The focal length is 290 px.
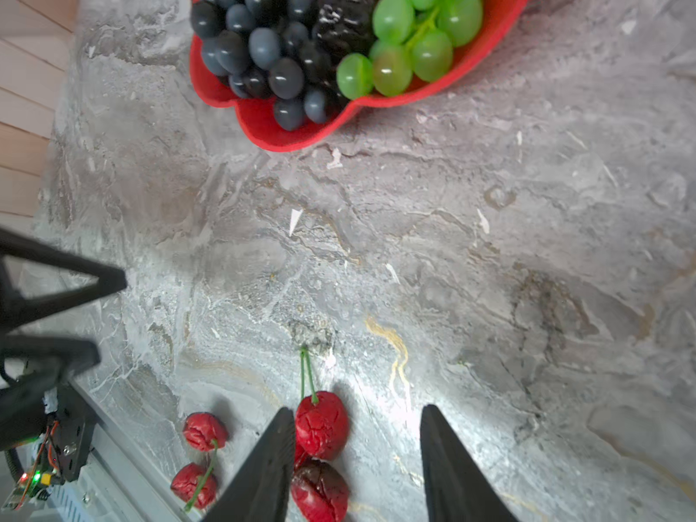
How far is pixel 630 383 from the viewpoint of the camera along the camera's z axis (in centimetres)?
11.6

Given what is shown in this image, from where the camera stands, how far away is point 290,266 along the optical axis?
0.683 feet

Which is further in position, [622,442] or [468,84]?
[468,84]

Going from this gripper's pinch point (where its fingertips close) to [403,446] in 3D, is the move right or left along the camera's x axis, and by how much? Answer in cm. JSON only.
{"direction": "right", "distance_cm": 2.9}

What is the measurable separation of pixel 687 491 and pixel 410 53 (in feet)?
0.630

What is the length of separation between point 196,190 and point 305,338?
0.173m

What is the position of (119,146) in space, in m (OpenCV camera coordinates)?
(-0.276, -0.131, 0.358)

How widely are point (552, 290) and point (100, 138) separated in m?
0.519

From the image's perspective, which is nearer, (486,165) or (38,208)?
(486,165)

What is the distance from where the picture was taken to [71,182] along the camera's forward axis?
0.423 meters

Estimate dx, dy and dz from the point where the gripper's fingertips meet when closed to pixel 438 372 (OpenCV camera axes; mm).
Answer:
(46, 6, 57)

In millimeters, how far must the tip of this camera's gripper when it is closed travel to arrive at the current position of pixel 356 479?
101

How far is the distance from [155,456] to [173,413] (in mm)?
45

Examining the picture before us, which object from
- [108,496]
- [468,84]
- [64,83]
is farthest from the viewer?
[64,83]

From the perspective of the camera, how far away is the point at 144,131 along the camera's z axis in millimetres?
331

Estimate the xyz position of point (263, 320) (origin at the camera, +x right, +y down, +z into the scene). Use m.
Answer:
(-0.061, 0.041, 0.216)

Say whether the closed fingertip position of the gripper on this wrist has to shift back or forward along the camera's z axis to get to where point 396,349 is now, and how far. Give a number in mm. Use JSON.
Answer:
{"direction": "forward", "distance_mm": 70}

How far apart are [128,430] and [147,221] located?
7.62 inches

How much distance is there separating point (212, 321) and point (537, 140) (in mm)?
251

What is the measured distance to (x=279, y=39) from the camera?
15.1 centimetres

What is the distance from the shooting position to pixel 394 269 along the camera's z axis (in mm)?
170

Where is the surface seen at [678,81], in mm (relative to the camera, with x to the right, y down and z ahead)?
(136, -69, 116)

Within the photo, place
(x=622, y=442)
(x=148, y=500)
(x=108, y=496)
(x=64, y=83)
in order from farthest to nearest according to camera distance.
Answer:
(x=64, y=83) → (x=108, y=496) → (x=148, y=500) → (x=622, y=442)

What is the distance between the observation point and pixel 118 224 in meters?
0.340

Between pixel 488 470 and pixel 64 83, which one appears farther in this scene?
pixel 64 83

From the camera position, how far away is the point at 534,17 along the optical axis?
144 mm

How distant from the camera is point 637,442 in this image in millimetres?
113
